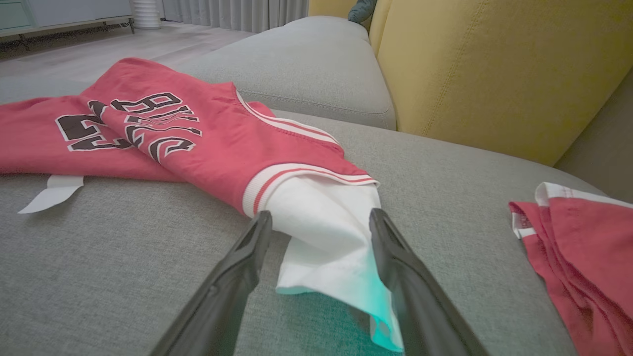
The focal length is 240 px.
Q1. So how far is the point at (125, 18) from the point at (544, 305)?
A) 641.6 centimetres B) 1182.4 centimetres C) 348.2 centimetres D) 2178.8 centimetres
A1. C

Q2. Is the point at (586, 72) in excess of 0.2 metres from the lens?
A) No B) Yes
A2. B

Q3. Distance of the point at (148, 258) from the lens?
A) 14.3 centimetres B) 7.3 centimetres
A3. A

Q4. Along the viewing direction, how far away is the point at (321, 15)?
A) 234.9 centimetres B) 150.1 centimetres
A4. A

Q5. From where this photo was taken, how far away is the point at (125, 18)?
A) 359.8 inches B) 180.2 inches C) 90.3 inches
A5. C

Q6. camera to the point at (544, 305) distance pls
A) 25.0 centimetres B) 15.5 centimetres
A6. B

